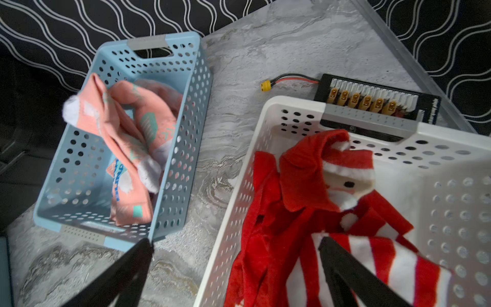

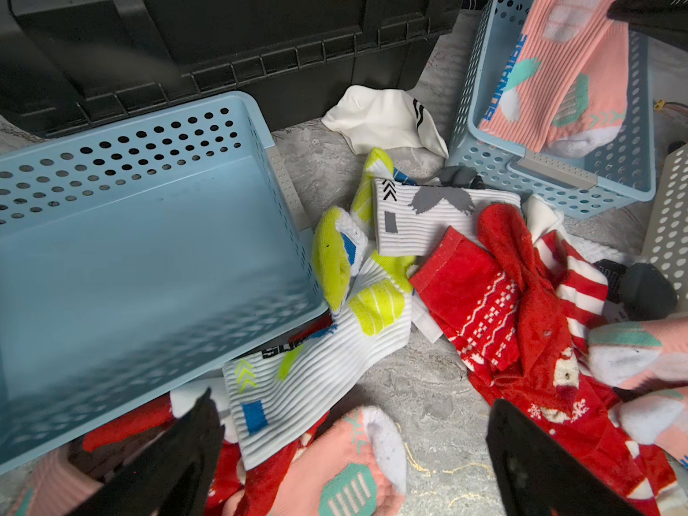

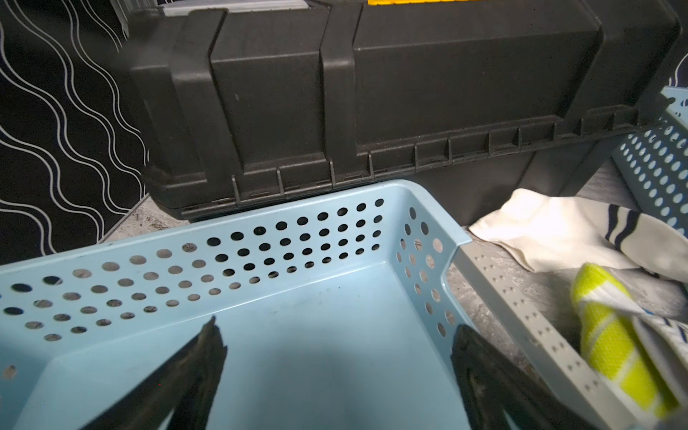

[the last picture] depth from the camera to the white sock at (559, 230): 24cm
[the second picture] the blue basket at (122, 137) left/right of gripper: left
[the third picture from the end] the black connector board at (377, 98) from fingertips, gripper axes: right by 19cm, up by 4cm and forward by 18cm
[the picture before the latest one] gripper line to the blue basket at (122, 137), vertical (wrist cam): up by 5cm
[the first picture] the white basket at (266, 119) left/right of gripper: right
